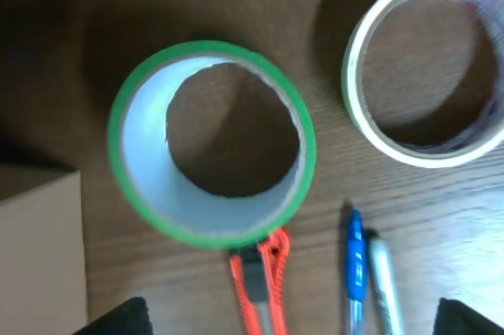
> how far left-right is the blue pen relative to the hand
3.7 cm right to line up with the blue pen.
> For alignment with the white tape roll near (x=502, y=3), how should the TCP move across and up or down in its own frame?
Jog 9.3 cm right and 7.9 cm up.
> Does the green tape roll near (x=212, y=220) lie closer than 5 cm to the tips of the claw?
no
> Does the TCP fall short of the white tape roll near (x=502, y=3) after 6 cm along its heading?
yes
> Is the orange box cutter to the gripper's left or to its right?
That's left.
